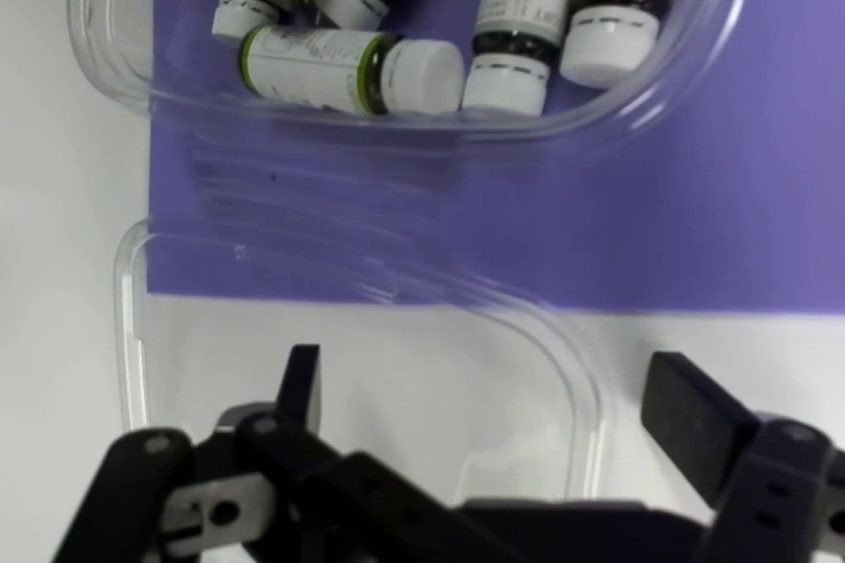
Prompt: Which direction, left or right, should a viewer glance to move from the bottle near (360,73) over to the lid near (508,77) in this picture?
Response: right

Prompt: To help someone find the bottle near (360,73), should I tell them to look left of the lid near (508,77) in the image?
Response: yes

